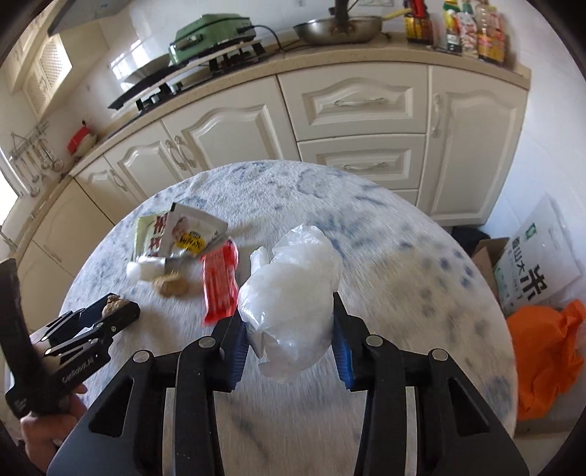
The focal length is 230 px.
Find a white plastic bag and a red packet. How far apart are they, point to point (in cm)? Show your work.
White plastic bag: pixel (285, 303), depth ≈ 9.1 cm
Red packet: pixel (220, 263), depth ≈ 17.6 cm
Offset across the image ≈ 5.3 cm
Depth offset = 17.6 − 9.1 = 8.5 cm
Distance = √(offset across the image² + depth offset²) = √(5.3² + 8.5²) = 10.0 cm
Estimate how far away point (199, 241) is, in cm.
19.7
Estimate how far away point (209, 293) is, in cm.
16.2
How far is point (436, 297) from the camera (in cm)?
12.2
